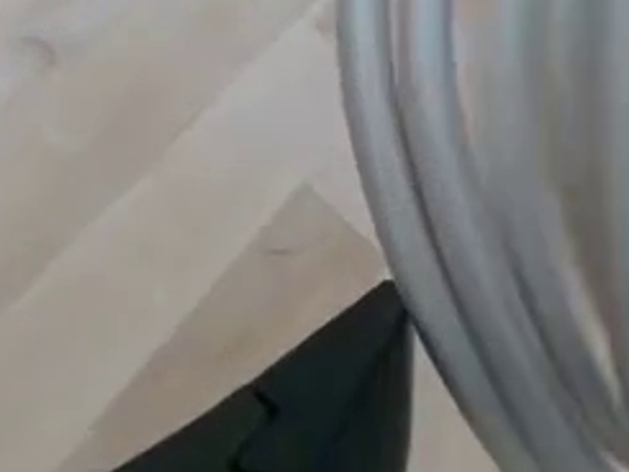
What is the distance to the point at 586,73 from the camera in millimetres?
90

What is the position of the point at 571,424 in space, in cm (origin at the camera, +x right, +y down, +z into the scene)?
(3.1, 2.3, 9.7)

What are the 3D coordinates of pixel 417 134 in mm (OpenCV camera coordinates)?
(12, -12, 94)

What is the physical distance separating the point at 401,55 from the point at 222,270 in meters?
0.23

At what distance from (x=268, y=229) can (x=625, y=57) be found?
24.6 centimetres

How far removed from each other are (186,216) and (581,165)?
0.775ft

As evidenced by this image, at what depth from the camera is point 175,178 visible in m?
0.32

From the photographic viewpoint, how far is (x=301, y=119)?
1.102 ft

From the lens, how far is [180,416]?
31.0 cm

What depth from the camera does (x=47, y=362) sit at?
11.66 inches

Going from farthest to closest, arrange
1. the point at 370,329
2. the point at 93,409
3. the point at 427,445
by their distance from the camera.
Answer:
the point at 427,445, the point at 93,409, the point at 370,329

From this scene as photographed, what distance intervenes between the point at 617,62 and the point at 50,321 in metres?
0.25

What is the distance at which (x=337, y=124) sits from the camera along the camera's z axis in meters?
0.34

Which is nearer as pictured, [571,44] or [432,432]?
[571,44]

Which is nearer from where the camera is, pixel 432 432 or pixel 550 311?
pixel 550 311

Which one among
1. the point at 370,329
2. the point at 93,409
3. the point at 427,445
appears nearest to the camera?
the point at 370,329

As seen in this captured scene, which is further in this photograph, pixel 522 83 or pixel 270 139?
pixel 270 139

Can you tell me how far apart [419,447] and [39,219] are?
16.8 centimetres

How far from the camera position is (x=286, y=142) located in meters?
0.33

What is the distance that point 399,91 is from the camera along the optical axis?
9.6 centimetres

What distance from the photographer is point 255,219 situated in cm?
32.6

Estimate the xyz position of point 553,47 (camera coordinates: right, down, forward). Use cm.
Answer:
(2.8, -2.2, 9.2)

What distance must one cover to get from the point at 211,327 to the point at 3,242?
0.07 m
